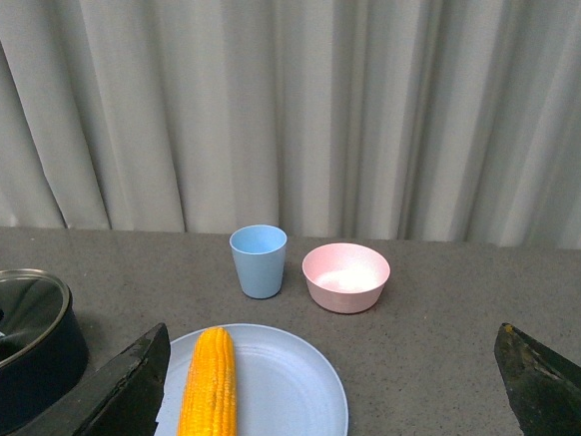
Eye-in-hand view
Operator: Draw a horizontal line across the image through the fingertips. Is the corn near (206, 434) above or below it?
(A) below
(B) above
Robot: (A) below
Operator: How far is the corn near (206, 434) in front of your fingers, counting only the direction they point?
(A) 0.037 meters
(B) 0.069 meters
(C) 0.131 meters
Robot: (C) 0.131 meters
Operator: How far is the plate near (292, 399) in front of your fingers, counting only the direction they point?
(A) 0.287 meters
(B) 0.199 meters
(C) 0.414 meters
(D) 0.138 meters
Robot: (B) 0.199 meters
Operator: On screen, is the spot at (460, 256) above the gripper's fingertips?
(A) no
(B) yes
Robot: (B) yes
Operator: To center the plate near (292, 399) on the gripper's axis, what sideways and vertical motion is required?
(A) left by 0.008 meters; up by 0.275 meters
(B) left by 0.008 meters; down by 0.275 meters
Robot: (B) left by 0.008 meters; down by 0.275 meters
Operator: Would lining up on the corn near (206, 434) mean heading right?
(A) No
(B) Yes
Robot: (A) No
